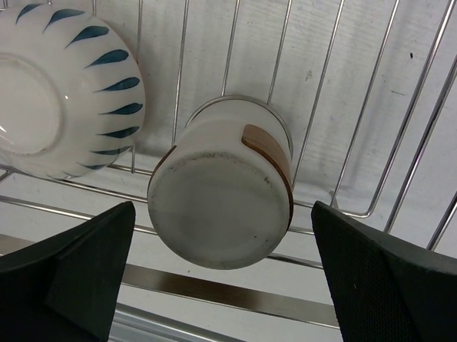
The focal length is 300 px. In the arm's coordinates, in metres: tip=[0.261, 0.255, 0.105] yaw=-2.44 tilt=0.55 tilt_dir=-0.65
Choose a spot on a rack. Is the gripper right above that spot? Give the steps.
Rack: at (283, 307)
Where the gripper would land: (220, 198)
Offset right in the picture ≈ 0.033 m
Offset up in the picture ≈ -0.053 m
Picture right, in the arm's axes = (cos(yaw), sin(yaw)) = (cos(-2.44), sin(-2.44)) = (-0.764, -0.645)
Picture up, in the arm's axes = (-sin(yaw), cos(yaw)) = (0.645, -0.764)
Move = offset right * picture right + offset up * picture up = 0.033 * (-0.764, -0.645) + (-0.053) * (0.645, -0.764) = (-0.059, 0.019) m
Goal = tip + move = (0.261, 0.255) + (-0.059, 0.019) = (0.202, 0.274) m
Distance to move = sqrt((-0.059)^2 + 0.019^2) = 0.062 m
Lined up (within 0.02 m)? 0.062 >= 0.02, so no
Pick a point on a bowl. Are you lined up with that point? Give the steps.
Bowl: at (57, 88)
Where the gripper would land: (220, 198)
Offset right in the picture ≈ -0.087 m
Offset up in the picture ≈ 0.052 m
Picture right, in the arm's axes = (cos(yaw), sin(yaw)) = (cos(-2.44), sin(-2.44)) = (-0.764, -0.645)
Picture up, in the arm's axes = (-sin(yaw), cos(yaw)) = (0.645, -0.764)
Move = offset right * picture right + offset up * picture up = -0.087 * (-0.764, -0.645) + 0.052 * (0.645, -0.764) = (0.100, 0.016) m
Goal = tip + move = (0.261, 0.255) + (0.100, 0.016) = (0.361, 0.271) m
Distance to move = sqrt(0.100^2 + 0.016^2) = 0.101 m
Lined up (within 0.02 m)? 0.101 >= 0.02, so no
